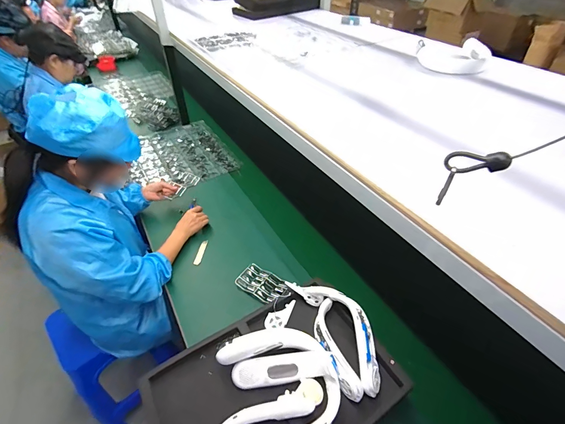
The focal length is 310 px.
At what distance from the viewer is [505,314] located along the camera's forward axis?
715 mm

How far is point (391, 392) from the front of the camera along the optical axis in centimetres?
57.3

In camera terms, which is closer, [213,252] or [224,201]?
[213,252]

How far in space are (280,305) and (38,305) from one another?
1490mm

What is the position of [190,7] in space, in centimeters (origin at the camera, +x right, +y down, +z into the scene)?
(-59.6, -132.4, 202.3)

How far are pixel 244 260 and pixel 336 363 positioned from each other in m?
0.51

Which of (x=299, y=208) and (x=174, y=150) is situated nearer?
(x=299, y=208)

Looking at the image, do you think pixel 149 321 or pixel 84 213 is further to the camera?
pixel 149 321

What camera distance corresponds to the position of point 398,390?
0.57 metres

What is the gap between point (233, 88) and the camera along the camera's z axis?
100.0 centimetres

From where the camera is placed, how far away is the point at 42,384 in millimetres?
1380

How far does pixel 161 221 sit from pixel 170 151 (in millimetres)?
475

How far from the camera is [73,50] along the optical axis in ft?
5.04

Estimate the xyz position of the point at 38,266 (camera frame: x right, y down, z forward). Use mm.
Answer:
(-574, 129, 737)

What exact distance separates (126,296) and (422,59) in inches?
46.54

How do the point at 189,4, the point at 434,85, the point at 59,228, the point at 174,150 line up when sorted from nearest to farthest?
the point at 59,228 → the point at 434,85 → the point at 174,150 → the point at 189,4

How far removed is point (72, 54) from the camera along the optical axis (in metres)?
1.52

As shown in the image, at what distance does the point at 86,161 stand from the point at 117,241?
8.63 inches

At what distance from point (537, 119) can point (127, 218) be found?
118.2 cm

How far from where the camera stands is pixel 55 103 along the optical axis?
2.269ft

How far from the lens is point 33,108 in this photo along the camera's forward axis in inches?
26.96

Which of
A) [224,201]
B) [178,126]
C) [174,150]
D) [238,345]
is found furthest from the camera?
[178,126]

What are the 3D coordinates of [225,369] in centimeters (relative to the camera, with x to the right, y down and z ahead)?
(-11.5, 31.7, 63.0)
